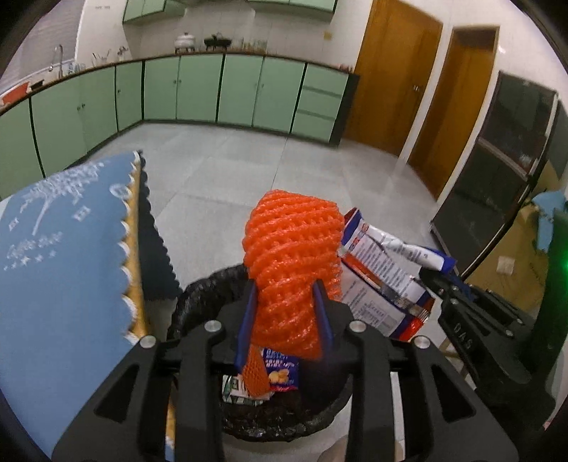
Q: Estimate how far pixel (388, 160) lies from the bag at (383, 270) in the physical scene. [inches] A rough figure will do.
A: 96 inches
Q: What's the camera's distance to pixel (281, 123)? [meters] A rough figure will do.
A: 1.85 meters
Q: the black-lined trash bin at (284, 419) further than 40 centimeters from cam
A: no
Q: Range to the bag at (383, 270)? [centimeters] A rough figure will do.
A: 17 centimeters
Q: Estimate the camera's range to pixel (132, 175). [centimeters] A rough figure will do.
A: 27 centimeters
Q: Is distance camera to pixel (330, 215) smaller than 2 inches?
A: no
